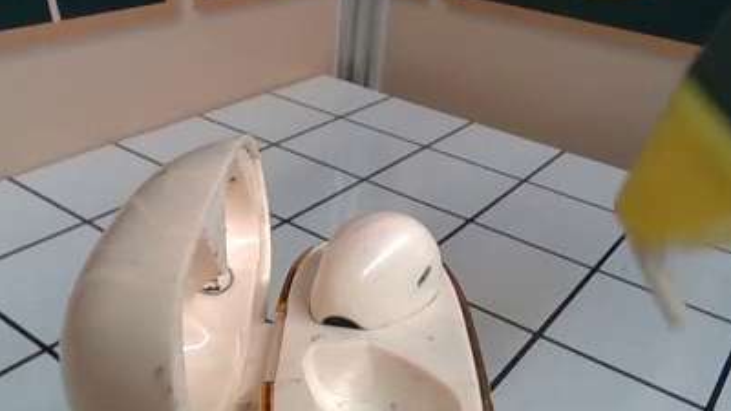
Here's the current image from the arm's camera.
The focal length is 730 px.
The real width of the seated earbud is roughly 15 mm.
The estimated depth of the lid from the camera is 64 mm.
